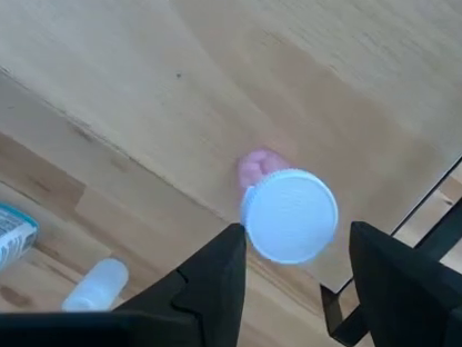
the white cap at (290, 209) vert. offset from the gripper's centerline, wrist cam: 0.012 m up
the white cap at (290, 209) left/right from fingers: 0.005 m to the left
